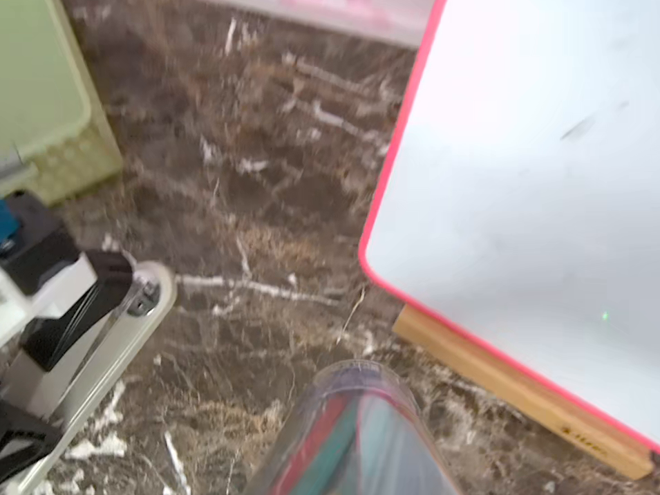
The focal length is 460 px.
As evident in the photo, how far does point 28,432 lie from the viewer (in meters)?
0.220

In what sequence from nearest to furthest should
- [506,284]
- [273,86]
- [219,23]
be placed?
[506,284]
[273,86]
[219,23]

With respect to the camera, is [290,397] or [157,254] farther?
[157,254]

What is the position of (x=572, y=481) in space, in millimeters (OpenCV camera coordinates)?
(189, 170, 351)

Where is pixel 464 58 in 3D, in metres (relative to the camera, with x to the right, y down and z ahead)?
(0.068, -0.089, 0.240)

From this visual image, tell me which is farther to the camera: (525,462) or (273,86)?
(273,86)

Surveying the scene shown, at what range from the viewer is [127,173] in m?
0.467

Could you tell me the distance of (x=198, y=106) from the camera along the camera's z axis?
492 mm

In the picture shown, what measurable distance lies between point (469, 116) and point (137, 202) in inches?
13.01

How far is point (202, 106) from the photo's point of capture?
491 mm

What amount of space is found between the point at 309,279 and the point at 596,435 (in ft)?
0.807

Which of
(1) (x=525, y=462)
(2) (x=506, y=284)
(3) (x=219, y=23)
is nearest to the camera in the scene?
(2) (x=506, y=284)

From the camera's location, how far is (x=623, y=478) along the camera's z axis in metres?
0.350

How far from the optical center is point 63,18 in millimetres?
467

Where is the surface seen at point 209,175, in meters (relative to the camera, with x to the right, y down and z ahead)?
(-0.118, -0.065, 0.462)

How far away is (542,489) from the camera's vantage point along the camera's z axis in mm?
350

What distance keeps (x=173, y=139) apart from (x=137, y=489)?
303mm

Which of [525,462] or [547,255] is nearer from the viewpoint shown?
[547,255]

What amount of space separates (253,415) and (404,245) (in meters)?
0.181

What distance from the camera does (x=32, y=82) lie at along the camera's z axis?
51.1cm

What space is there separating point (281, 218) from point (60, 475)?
10.65 inches

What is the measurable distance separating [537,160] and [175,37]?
42.9 centimetres

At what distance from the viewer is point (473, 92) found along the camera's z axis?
247 millimetres
